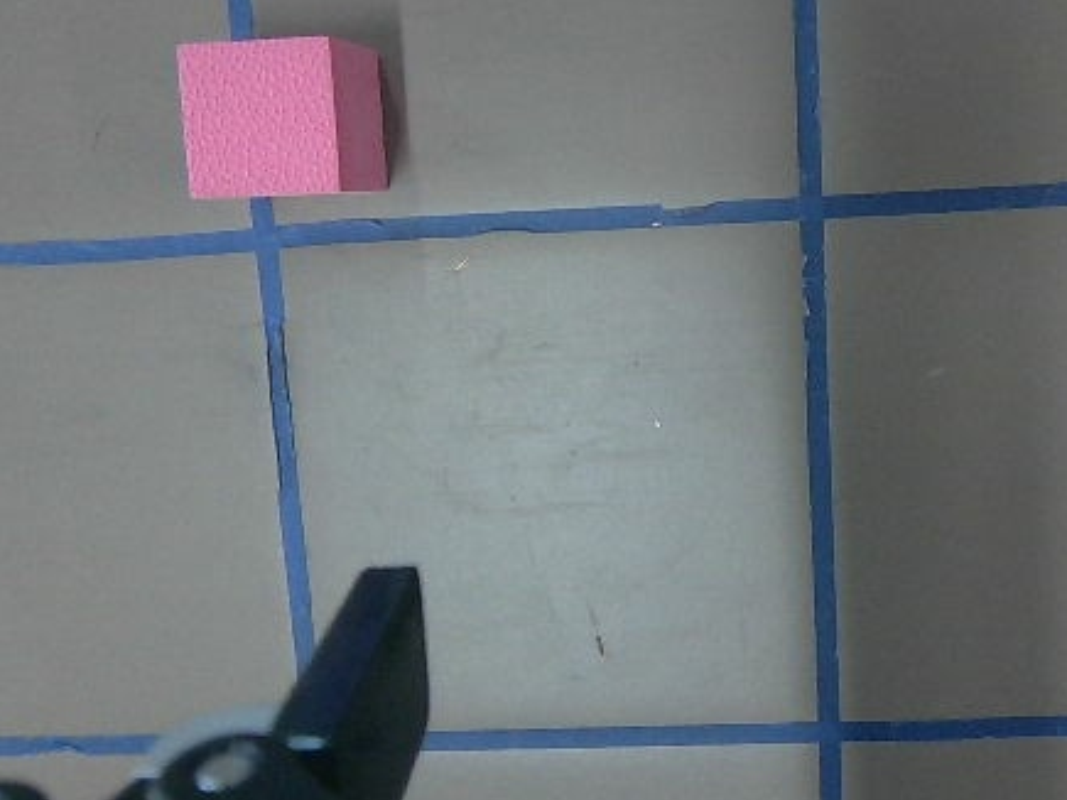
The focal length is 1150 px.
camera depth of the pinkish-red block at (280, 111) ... 441 millimetres
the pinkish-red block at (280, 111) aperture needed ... 77 millimetres
